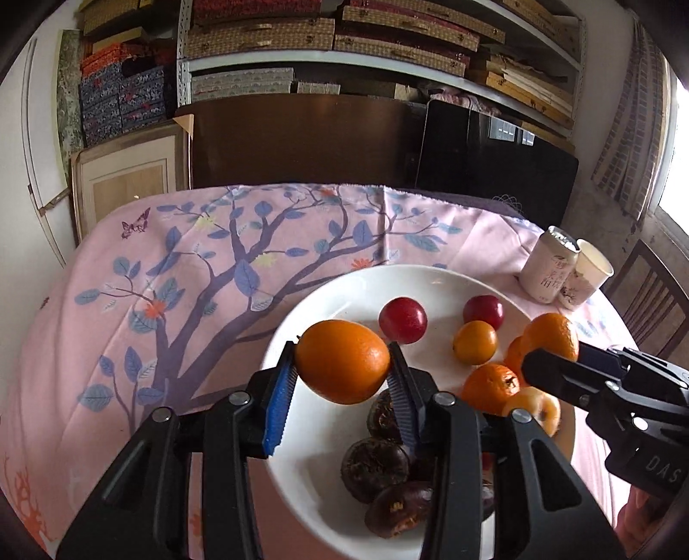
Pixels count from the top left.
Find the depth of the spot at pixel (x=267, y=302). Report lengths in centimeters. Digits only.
24.4
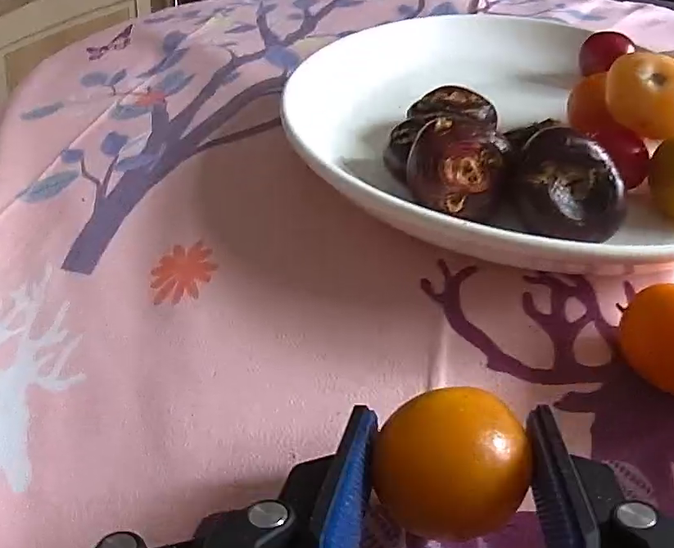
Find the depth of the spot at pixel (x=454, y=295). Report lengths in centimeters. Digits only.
17.9
